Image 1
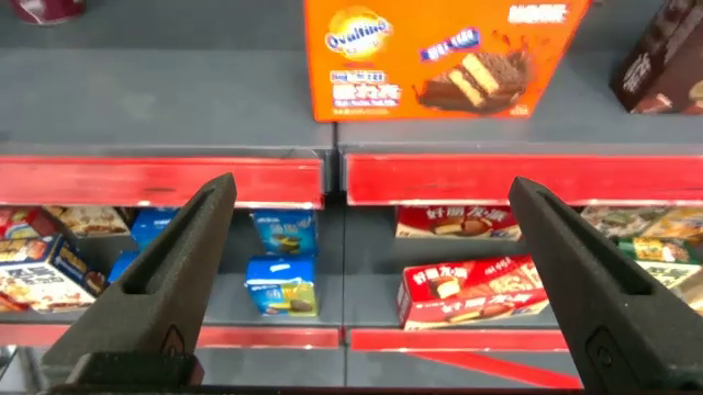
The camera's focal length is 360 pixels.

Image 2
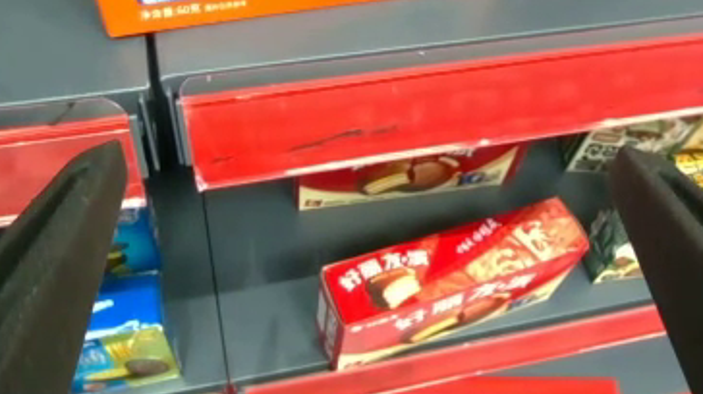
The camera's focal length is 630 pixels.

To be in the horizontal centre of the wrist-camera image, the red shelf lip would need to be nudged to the left.
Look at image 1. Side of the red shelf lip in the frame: left.
